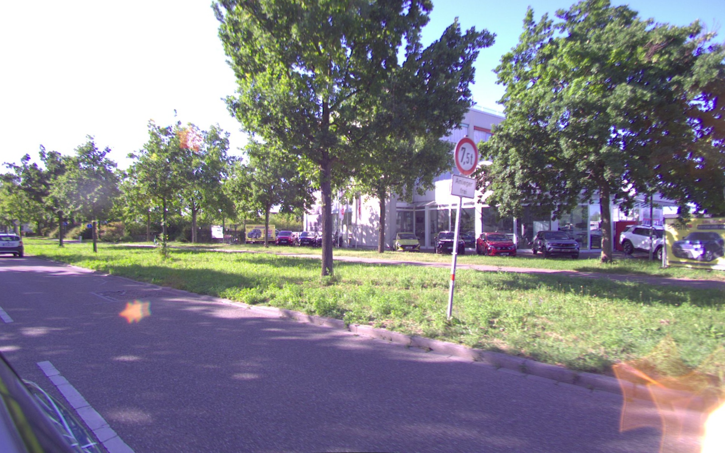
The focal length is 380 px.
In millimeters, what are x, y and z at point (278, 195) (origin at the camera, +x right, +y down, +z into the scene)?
(-5908, -2166, 28389)

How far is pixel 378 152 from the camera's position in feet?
38.5

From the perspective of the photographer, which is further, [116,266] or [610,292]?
[116,266]

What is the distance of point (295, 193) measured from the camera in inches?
1163

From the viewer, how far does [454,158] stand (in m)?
5.61

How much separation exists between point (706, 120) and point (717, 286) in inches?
281

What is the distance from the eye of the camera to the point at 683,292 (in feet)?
28.7

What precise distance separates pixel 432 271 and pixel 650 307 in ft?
25.4

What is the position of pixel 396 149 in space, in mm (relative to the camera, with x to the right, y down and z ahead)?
(1249, -2306, 11831)

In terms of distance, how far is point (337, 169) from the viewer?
1245cm

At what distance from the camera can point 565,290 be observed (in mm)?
9381

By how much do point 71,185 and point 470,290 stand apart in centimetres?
2764

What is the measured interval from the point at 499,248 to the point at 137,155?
20.0 meters

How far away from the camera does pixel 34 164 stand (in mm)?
33017

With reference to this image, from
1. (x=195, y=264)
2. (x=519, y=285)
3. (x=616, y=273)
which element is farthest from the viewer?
(x=195, y=264)

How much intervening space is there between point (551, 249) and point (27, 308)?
22.0 m

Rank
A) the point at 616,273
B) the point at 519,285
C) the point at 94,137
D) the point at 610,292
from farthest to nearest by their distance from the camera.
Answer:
the point at 94,137 > the point at 616,273 > the point at 519,285 > the point at 610,292

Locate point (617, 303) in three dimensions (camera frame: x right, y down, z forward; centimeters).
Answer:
(546, 159, 788)

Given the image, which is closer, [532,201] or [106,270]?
[106,270]

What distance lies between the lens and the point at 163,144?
1915 centimetres

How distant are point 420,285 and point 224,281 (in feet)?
19.4

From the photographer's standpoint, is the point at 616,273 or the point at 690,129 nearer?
the point at 690,129

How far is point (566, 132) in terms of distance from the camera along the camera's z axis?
13269 mm
